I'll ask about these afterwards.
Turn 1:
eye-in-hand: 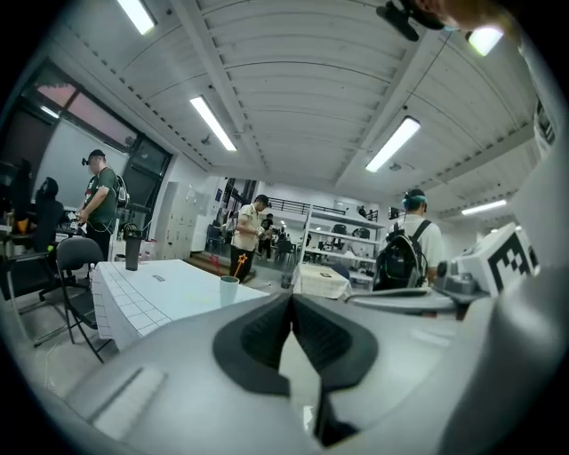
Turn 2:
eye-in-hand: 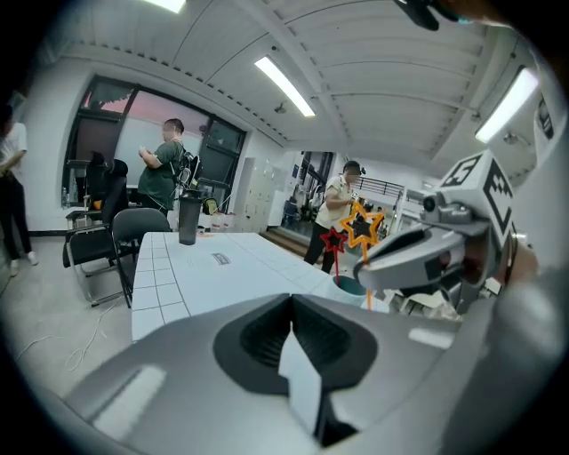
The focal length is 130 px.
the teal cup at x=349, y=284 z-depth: 0.9ft
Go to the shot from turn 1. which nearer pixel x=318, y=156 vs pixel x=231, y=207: pixel x=318, y=156
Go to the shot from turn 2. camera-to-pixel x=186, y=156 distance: 3.7ft
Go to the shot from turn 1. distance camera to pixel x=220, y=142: 8.3ft
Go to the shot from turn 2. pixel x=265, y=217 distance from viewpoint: 11.4ft
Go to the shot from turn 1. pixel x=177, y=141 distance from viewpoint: 7.4ft
